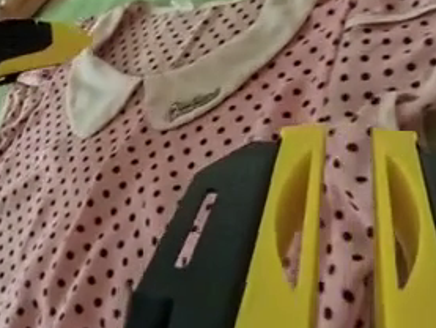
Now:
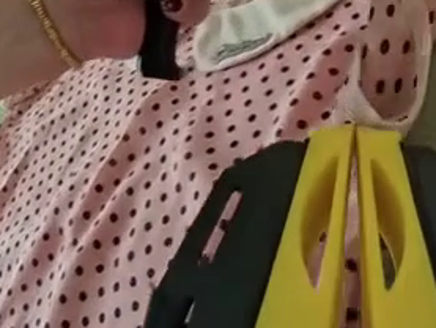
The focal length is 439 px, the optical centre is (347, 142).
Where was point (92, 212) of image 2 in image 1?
[66, 279]
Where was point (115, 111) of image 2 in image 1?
[72, 180]
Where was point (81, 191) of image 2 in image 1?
[50, 261]
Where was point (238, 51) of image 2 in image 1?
[190, 108]
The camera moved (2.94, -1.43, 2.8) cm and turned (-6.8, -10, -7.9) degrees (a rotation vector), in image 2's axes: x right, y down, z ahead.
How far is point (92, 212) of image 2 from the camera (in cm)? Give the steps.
Same point in image 1: (66, 279)
Lens distortion: too large to triangulate
Estimated depth ≈ 33.6 cm
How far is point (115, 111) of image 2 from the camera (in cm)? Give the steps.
Same point in image 1: (72, 180)
Lens distortion: too large to triangulate
Estimated depth ≈ 41.4 cm
